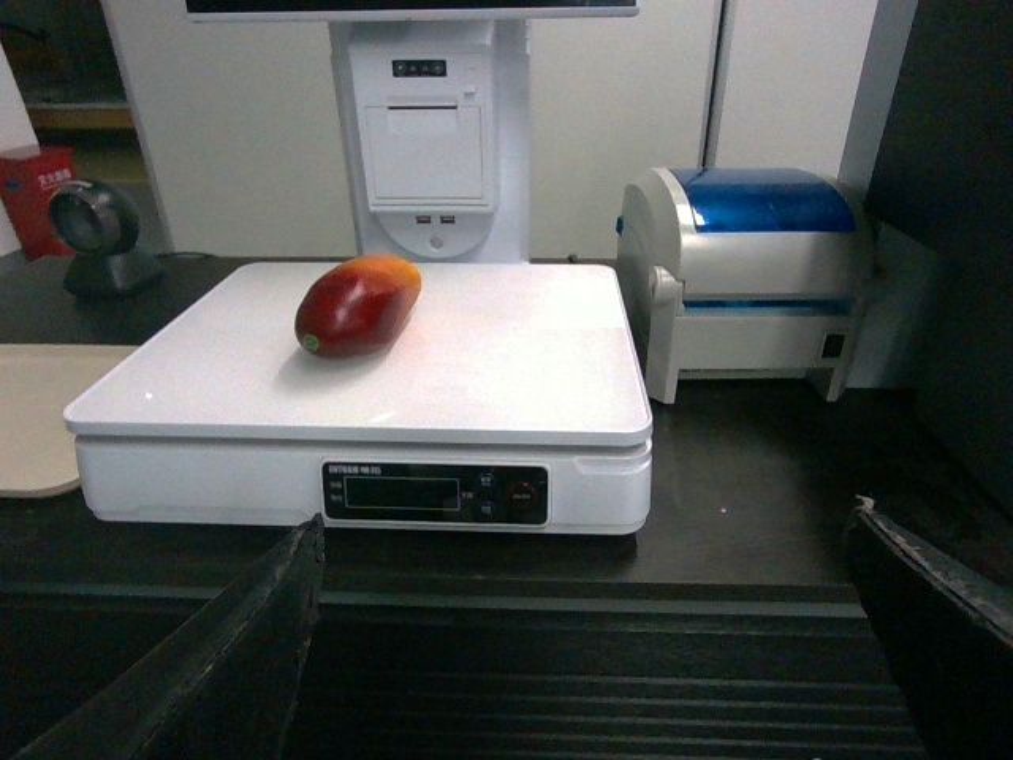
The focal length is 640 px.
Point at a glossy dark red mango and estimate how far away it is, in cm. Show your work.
Location: (356, 306)
Endpoints: (299, 306), (413, 306)
Apparent size = 413 - 299 = 114 px
Physical size: about 7.7 cm
Distance = focal length * physical size / apparent size = 640 * 7.7 / 114 = 43.2 cm
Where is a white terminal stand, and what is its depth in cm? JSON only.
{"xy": [429, 143], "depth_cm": 58.8}
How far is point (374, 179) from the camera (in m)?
0.606
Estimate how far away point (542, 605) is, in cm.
38.3
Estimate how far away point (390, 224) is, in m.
0.649
